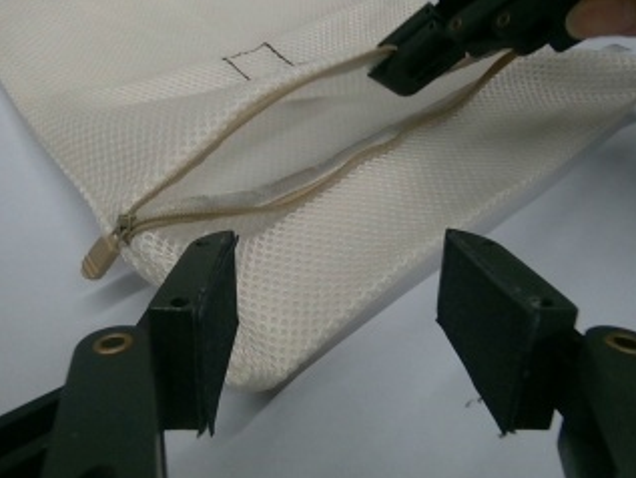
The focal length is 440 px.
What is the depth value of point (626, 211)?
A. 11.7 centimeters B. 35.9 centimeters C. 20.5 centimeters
C. 20.5 centimeters
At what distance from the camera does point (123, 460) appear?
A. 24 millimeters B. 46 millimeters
B. 46 millimeters
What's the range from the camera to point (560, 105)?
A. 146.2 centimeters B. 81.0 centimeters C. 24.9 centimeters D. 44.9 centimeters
C. 24.9 centimeters
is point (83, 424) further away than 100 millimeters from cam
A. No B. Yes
A. No
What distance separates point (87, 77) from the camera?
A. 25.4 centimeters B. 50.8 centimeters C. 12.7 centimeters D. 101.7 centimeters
A. 25.4 centimeters
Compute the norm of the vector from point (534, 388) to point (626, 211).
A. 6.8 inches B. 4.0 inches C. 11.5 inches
A. 6.8 inches
